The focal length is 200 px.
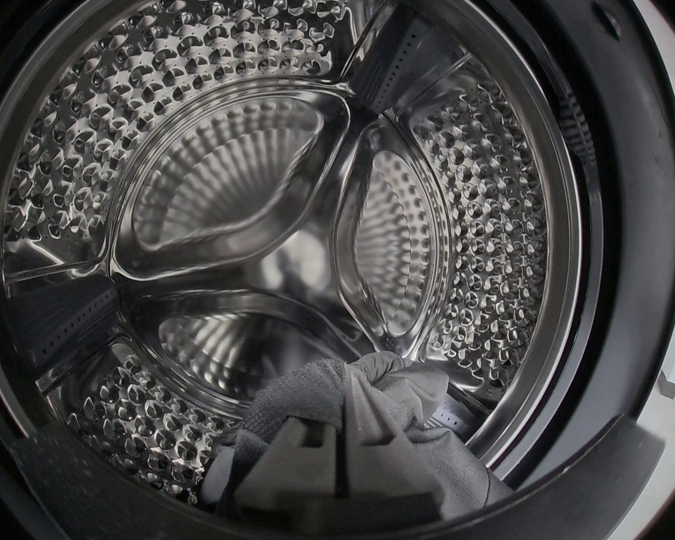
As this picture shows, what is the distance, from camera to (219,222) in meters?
0.220

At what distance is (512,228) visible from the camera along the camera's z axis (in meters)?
0.205

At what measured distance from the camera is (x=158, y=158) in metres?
0.183

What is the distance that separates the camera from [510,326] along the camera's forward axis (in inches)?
8.21

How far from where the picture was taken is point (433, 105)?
7.64 inches

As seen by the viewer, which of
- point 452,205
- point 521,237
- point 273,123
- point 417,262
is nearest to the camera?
point 521,237

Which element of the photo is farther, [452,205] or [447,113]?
[452,205]

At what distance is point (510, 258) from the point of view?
0.214 meters

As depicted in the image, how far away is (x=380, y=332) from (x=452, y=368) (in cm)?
12.6

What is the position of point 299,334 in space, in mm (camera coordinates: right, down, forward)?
(-52, 89, 270)

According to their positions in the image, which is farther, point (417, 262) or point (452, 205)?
point (417, 262)

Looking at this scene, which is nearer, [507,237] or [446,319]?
[507,237]

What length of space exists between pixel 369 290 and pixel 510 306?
0.638 ft

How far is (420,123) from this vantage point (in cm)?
23.2

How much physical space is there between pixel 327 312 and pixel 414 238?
0.649ft

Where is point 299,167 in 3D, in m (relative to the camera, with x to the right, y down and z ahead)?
(-0.047, -0.126, 0.229)

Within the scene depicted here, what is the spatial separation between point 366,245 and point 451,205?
0.511 ft

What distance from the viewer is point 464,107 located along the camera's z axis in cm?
16.9

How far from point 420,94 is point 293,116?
0.556 feet

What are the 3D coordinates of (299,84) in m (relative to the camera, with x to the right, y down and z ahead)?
(-0.051, -0.251, 0.209)

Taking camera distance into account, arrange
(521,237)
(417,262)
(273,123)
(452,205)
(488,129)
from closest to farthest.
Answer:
(488,129)
(521,237)
(273,123)
(452,205)
(417,262)

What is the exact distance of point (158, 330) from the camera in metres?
0.223

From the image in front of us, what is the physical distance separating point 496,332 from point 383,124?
33.5 centimetres
